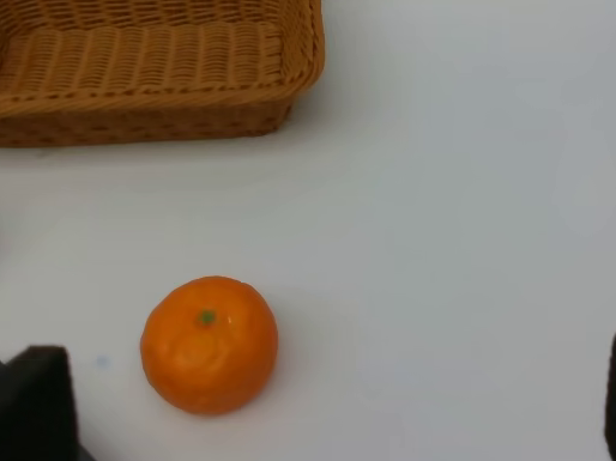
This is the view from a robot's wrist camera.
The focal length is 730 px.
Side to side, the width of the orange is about 7.3 cm.
